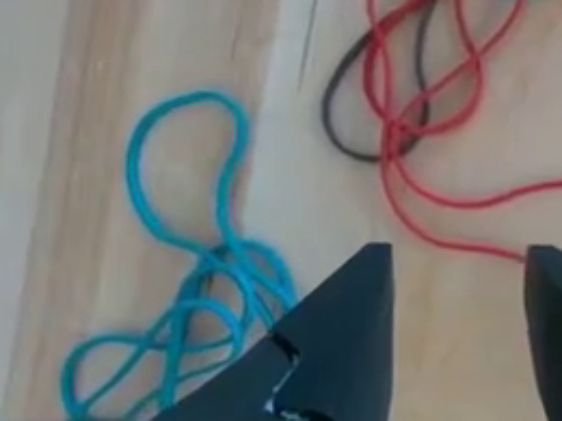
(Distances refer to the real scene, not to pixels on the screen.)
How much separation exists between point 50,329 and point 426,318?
117 millimetres

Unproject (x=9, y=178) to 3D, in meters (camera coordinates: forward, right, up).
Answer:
(0.243, -0.085, 0.011)

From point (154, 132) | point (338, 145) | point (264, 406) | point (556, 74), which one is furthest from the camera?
point (154, 132)

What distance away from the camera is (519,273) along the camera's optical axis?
179 millimetres

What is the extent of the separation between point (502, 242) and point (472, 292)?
16 millimetres

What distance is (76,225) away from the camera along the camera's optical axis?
9.15 inches

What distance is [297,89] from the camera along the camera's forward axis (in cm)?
20.7

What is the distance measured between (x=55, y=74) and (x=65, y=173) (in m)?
0.033

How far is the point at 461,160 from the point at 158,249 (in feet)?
0.309

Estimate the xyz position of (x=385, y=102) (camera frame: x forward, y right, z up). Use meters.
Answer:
(0.196, 0.030, 0.031)

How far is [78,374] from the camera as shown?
0.227 metres

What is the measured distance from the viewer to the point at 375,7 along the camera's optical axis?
20.0 centimetres

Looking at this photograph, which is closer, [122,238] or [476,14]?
[476,14]

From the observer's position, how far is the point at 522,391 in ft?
0.583

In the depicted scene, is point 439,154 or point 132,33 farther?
point 132,33

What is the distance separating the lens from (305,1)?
0.684 ft

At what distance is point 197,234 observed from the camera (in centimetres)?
21.6

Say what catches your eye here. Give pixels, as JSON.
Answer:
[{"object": "red band", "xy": [541, 199]}]
